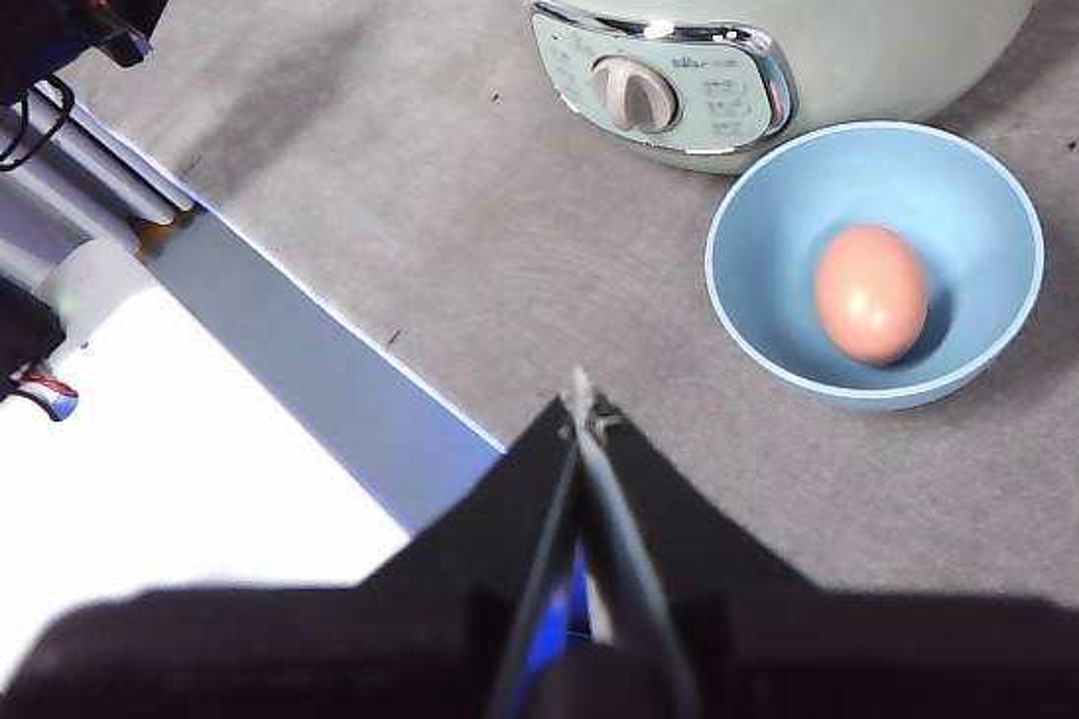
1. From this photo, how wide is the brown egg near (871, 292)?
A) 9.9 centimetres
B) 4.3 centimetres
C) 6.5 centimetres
B)
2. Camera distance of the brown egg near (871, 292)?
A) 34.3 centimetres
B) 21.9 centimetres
A)
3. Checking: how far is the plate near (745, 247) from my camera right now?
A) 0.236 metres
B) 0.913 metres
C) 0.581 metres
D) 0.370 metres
D)
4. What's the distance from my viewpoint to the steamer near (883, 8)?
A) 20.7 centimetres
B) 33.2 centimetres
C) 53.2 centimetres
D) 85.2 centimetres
B)
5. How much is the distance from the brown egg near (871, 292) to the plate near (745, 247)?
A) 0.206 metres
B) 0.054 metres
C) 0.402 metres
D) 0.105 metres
B)
